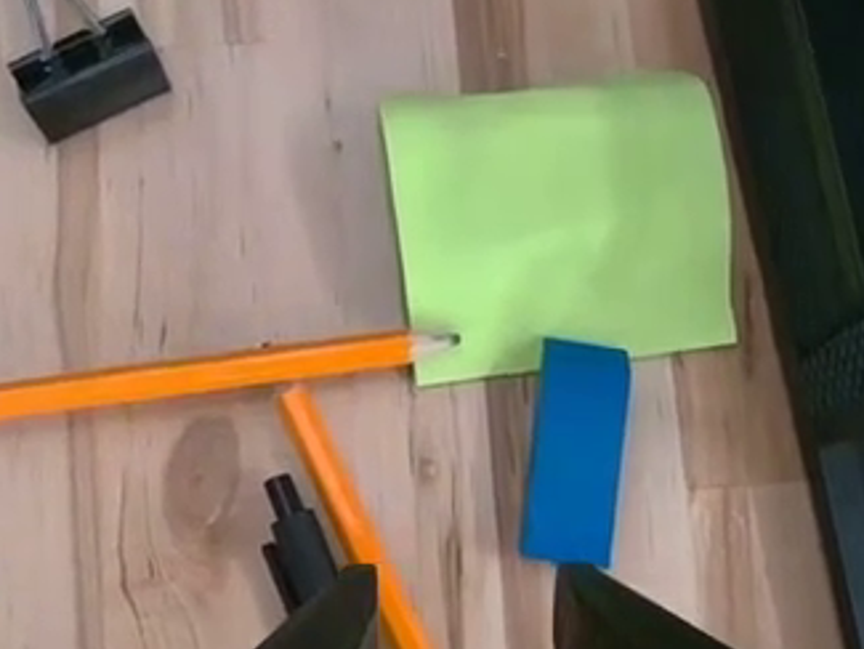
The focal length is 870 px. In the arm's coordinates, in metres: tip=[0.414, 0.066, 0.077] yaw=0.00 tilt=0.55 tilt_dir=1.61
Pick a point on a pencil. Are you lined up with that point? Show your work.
Pencil: pixel (354, 527)
Going straight down, the gripper lands at: (454, 608)
Error right in the image ≈ -0.022 m
Error up in the image ≈ 0.018 m
Image right, in the arm's axes = (cos(yaw), sin(yaw)) = (cos(0.00), sin(0.00)) = (1.000, 0.000)
Image up, in the arm's axes = (-sin(yaw), cos(yaw)) = (0.000, 1.000)
Move = error right × image right + error up × image up = -0.022 × (1.000, 0.000) + 0.018 × (0.000, 1.000) = (-0.022, 0.018) m
Goal = tip + move = (0.414, 0.066) + (-0.022, 0.018) = (0.392, 0.084) m
Distance to move = √((-0.022)² + 0.018²) = 0.028 m
Lined up (within 0.02 m)? 0.028 ≥ 0.02, so no
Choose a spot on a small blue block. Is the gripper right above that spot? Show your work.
Small blue block: pixel (578, 410)
Going straight down, the gripper lands at: (454, 608)
Error right in the image ≈ 0.028 m
Error up in the image ≈ 0.043 m
Image right, in the arm's axes = (cos(yaw), sin(yaw)) = (cos(0.00), sin(0.00)) = (1.000, 0.000)
Image up, in the arm's axes = (-sin(yaw), cos(yaw)) = (0.000, 1.000)
Move = error right × image right + error up × image up = 0.028 × (1.000, 0.000) + 0.043 × (0.000, 1.000) = (0.028, 0.043) m
Goal = tip + move = (0.414, 0.066) + (0.028, 0.043) = (0.442, 0.109) m
Distance to move = √(0.028² + 0.043²) = 0.051 m
Lined up (within 0.02 m)? 0.051 ≥ 0.02, so no
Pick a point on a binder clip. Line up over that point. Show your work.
Binder clip: pixel (89, 75)
Going straight down, the gripper lands at: (454, 608)
Error right in the image ≈ -0.082 m
Error up in the image ≈ 0.119 m
Image right, in the arm's axes = (cos(yaw), sin(yaw)) = (cos(0.00), sin(0.00)) = (1.000, 0.000)
Image up, in the arm's axes = (-sin(yaw), cos(yaw)) = (0.000, 1.000)
Move = error right × image right + error up × image up = -0.082 × (1.000, 0.000) + 0.119 × (0.000, 1.000) = (-0.082, 0.119) m
Goal = tip + move = (0.414, 0.066) + (-0.082, 0.119) = (0.332, 0.185) m
Distance to move = √((-0.082)² + 0.119²) = 0.145 m
Lined up before the move (within 0.02 m)? 0.145 ≥ 0.02, so no
